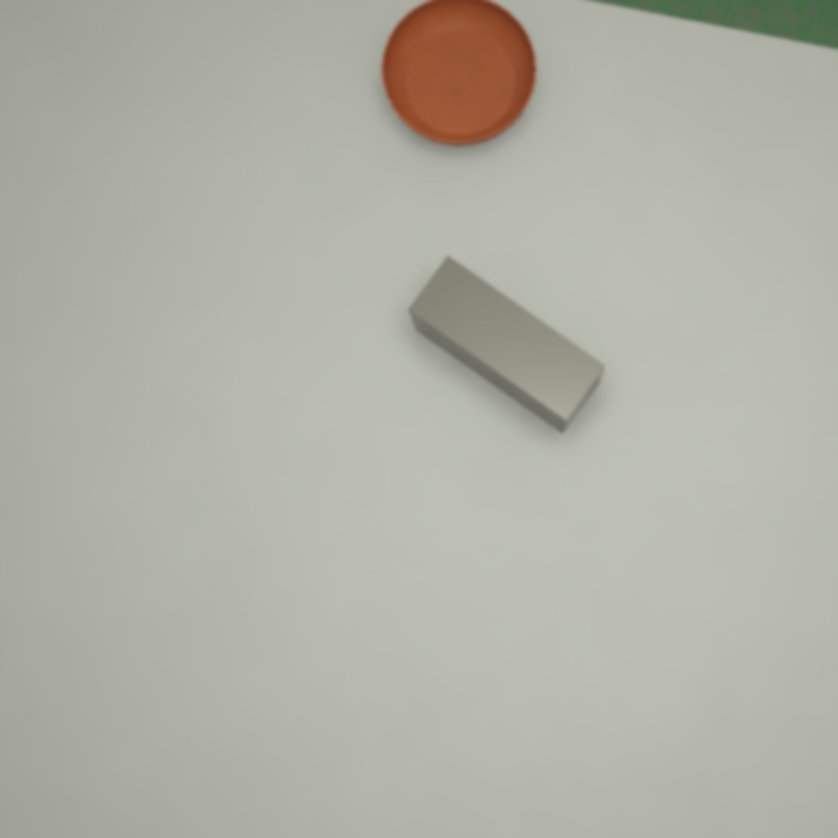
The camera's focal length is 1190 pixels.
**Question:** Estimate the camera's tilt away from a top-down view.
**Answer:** 11°

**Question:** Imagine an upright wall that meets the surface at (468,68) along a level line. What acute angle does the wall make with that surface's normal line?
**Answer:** 0°

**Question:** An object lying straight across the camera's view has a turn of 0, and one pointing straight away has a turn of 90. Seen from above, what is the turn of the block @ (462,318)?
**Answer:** 36°

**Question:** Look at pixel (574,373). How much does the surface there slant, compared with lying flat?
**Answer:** 0°

